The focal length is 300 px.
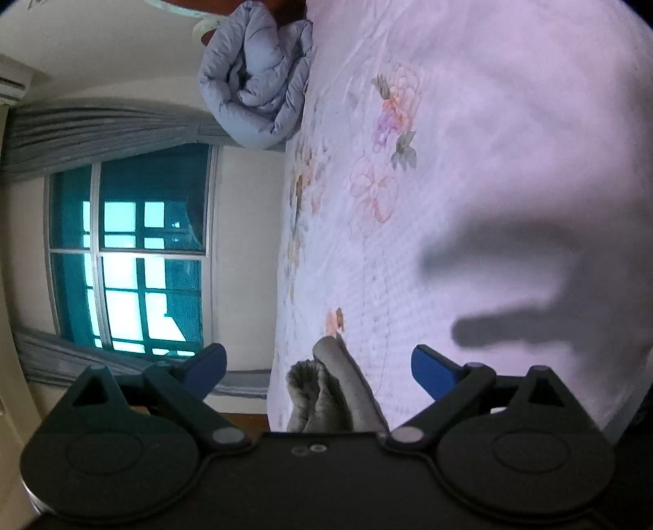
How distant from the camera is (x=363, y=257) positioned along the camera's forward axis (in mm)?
297

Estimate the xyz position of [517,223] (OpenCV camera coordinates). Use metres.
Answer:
(0.085, -0.025, 0.112)

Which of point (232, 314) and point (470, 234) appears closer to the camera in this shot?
point (470, 234)

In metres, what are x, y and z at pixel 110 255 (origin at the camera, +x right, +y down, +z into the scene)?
(-1.471, -0.166, 1.724)

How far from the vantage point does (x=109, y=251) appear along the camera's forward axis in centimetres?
170.5

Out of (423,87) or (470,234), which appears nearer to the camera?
(470,234)

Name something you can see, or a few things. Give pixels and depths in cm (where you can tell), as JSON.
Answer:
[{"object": "rolled pale-blue quilt", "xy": [257, 73], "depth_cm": 73.0}, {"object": "pants", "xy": [331, 391]}]

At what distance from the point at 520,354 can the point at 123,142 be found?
202.0cm

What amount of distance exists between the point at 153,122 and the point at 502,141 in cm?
190.5

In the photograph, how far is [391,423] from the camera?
0.214m

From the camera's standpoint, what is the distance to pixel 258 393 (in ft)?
6.227

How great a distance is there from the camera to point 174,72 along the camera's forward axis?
53.59 inches

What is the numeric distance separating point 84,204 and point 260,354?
1652mm

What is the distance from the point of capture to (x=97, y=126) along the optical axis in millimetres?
1326

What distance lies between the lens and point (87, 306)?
5.776 feet

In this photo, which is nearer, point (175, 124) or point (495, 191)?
point (495, 191)

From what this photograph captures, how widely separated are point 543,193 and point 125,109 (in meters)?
2.082

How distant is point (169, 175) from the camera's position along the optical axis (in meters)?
1.666
